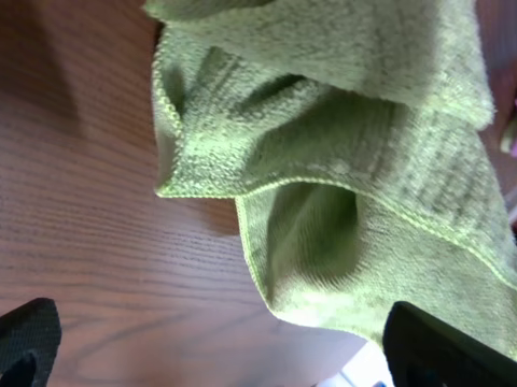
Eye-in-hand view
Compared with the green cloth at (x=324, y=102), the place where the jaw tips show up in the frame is lower.
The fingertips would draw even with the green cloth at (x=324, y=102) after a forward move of 6 centimeters.
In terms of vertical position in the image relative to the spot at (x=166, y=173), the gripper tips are further down.
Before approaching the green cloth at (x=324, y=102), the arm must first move 4 centimeters to the right and 5 centimeters up.
